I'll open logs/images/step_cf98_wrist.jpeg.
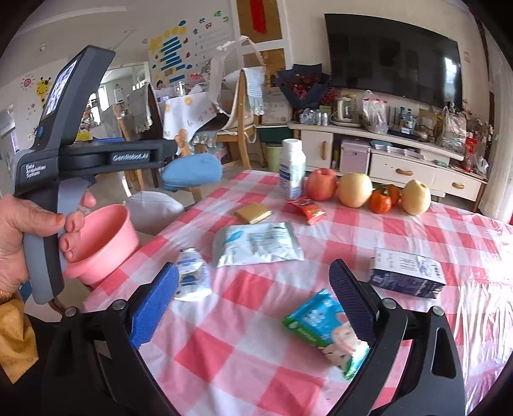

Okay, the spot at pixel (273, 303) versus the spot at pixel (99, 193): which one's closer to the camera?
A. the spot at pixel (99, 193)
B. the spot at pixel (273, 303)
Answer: B.
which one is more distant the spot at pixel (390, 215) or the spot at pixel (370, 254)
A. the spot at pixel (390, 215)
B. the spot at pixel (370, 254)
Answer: A.
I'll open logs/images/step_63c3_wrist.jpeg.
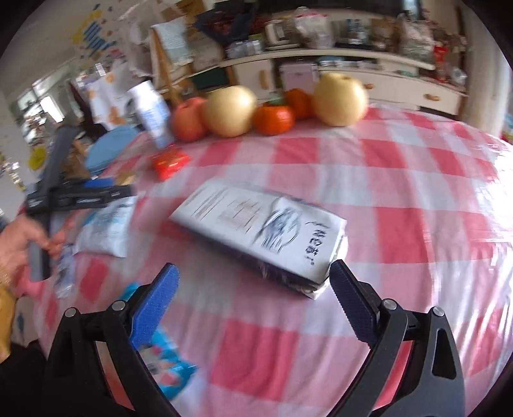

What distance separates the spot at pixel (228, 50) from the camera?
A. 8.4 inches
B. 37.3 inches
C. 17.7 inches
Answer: B.
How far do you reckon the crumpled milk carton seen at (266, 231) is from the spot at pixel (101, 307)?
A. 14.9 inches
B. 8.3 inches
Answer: B.
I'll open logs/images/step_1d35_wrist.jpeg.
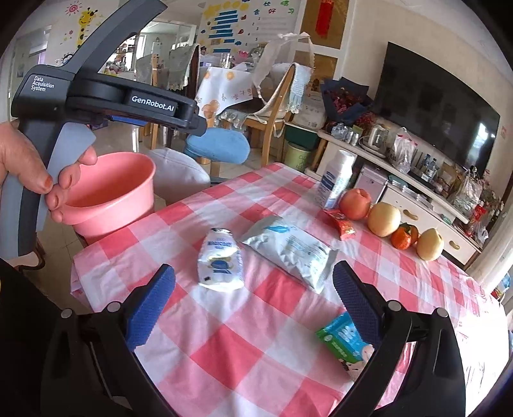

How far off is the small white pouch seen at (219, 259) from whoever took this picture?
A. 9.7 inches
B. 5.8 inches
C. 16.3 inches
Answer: A.
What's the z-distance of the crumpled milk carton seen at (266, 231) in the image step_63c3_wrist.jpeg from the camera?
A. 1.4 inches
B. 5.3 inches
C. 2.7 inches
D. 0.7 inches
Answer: B.
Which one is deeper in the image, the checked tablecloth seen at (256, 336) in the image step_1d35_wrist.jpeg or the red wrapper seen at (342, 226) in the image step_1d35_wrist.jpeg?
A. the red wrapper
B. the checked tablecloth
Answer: A.
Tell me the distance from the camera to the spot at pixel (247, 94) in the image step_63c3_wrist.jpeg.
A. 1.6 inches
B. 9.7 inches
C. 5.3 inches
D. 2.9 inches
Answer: B.
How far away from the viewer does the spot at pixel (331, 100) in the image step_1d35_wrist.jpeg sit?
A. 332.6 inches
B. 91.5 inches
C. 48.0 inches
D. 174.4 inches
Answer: C.
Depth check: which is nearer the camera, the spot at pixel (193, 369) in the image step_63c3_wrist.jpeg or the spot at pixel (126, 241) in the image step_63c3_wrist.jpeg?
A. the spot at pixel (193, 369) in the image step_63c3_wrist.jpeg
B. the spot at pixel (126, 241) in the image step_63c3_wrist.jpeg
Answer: A.
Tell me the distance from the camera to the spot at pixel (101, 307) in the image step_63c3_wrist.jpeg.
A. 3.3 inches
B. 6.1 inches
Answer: B.
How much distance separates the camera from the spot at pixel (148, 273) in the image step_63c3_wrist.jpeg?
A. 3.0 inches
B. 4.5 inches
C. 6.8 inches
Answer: C.
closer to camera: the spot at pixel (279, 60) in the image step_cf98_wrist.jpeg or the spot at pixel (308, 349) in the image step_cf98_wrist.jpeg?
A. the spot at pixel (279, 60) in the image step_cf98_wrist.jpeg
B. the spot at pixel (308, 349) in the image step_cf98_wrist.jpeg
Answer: B.
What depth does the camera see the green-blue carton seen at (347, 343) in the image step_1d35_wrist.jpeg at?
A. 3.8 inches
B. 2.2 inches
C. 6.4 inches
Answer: C.
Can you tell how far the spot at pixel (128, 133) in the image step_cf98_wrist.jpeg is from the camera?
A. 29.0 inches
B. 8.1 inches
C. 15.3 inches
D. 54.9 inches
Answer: D.
